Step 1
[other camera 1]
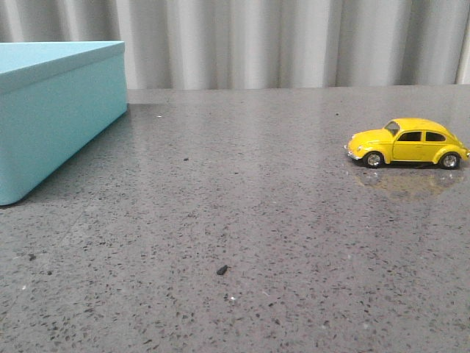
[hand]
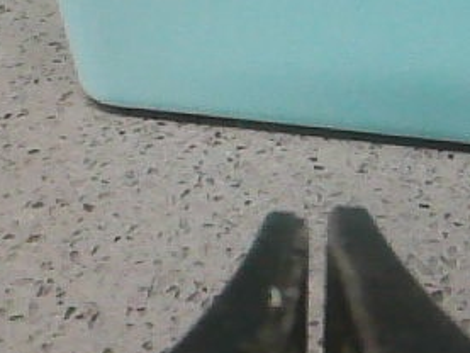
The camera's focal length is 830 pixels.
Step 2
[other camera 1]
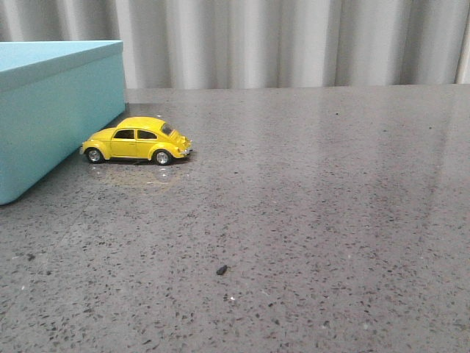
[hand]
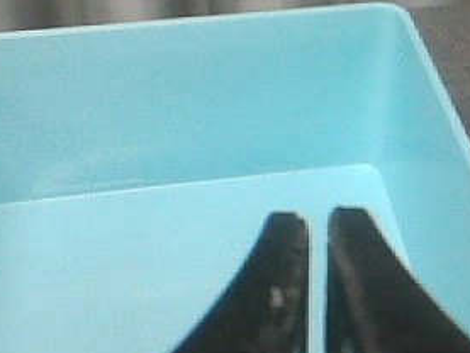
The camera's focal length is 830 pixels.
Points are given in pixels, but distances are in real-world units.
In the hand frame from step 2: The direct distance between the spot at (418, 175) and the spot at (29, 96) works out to 0.19 meters.
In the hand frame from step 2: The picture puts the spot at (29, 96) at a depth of 0.41 meters.
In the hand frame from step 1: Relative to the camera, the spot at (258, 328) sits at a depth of 0.08 meters.
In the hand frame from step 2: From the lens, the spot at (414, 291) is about 0.09 meters away.
